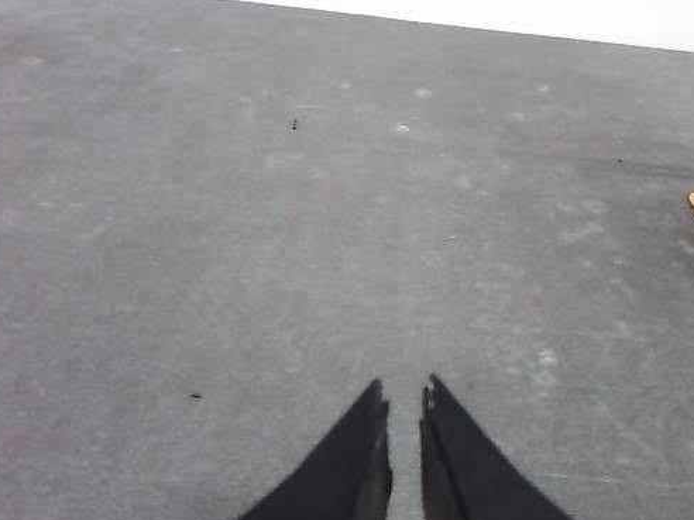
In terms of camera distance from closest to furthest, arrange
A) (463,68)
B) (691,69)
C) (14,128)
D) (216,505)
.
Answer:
(216,505)
(14,128)
(463,68)
(691,69)

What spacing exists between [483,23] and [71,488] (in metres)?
0.614

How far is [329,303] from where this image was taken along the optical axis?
308 mm

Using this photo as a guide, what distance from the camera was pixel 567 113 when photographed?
0.517 m

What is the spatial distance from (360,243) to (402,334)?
0.073 m

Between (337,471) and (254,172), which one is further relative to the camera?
(254,172)

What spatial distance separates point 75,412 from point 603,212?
12.25 inches

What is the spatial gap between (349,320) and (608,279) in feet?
0.480

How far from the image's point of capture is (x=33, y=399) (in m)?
0.255

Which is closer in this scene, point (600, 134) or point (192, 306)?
point (192, 306)

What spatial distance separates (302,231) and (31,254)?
0.131m

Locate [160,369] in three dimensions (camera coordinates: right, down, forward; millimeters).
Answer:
(-75, 44, 269)

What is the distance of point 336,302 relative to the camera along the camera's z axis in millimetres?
310

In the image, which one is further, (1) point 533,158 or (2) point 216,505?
(1) point 533,158

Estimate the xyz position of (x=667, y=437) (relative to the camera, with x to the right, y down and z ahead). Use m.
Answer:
(0.131, 0.073, 0.254)

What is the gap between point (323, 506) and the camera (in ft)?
0.273

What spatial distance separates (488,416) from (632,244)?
17.1cm

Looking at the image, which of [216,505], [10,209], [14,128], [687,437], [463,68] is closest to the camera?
[216,505]

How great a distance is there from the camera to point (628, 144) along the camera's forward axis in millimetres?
476

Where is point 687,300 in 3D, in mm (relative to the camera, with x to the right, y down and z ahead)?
(180, 22, 327)

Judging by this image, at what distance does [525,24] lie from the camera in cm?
67.8

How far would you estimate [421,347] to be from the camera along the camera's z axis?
0.287 m

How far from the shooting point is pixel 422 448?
0.380 ft
